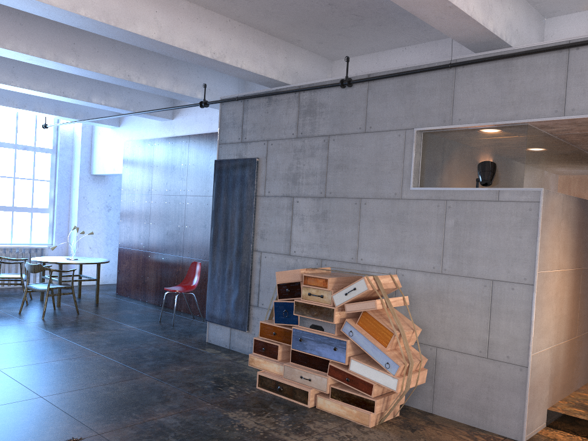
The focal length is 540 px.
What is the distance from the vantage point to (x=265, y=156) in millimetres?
6749

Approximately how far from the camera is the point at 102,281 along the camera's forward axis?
1257cm

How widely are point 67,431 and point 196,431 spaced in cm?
99

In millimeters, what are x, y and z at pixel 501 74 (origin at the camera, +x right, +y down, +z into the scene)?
(1825, -1285, 4679)

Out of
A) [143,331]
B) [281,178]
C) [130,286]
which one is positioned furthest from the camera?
[130,286]

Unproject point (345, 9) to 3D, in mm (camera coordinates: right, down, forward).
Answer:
(536, -2188, 5628)

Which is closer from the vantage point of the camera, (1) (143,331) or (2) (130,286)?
(1) (143,331)

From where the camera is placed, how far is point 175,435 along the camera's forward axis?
4.22 m

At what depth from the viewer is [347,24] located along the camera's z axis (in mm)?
6030

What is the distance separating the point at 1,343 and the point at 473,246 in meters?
5.77

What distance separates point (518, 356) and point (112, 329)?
5712mm

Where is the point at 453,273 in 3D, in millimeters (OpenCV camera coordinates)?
(1483, 491, 4905)

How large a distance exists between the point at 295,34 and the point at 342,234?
2.51 metres

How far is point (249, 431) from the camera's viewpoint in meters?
4.38

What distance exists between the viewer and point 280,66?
22.0 ft

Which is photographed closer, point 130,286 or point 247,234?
point 247,234

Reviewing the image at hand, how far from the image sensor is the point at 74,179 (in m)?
12.3

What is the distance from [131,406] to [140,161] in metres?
6.76

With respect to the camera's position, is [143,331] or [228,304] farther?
[143,331]

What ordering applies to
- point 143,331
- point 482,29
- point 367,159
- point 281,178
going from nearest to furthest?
point 482,29
point 367,159
point 281,178
point 143,331

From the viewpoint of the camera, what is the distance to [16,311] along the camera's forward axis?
8905mm

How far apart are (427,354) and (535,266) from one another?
4.39ft

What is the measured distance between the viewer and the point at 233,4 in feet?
18.8
